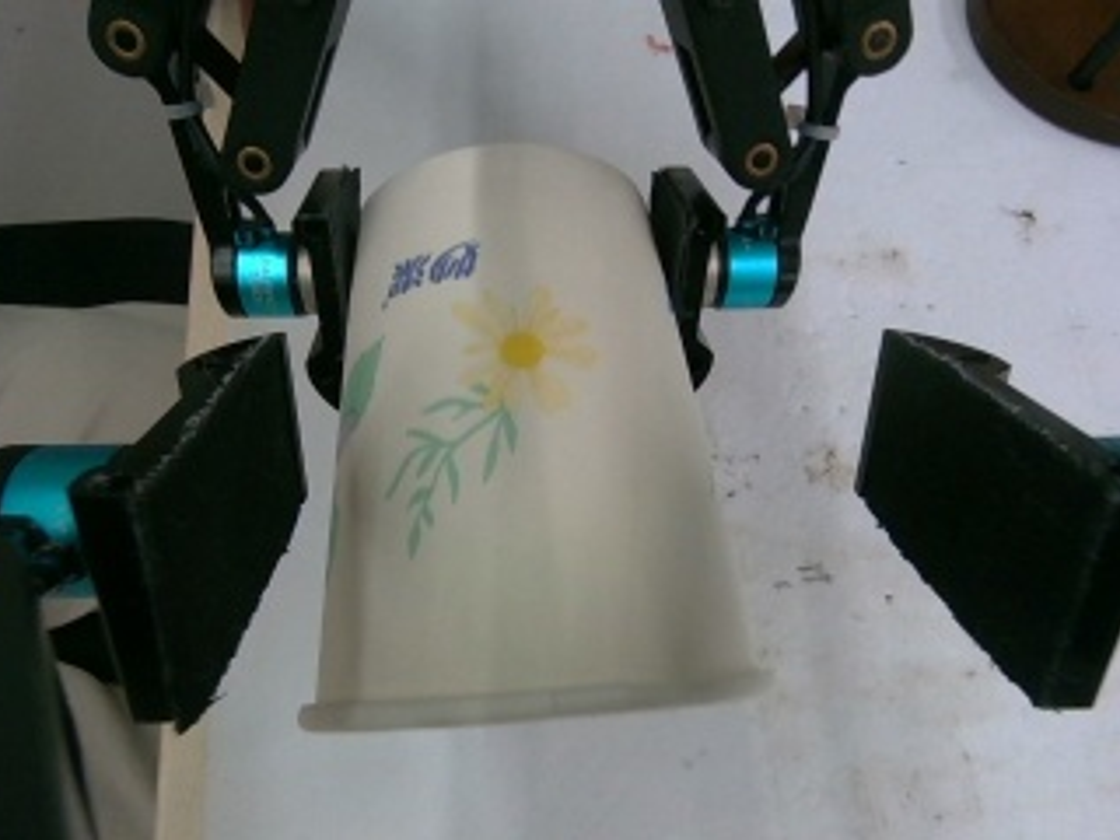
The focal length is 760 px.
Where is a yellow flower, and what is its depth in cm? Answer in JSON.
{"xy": [530, 337], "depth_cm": 10.4}
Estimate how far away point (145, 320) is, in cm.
38.5
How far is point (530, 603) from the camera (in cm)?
8.8
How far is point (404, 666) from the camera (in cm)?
8.9
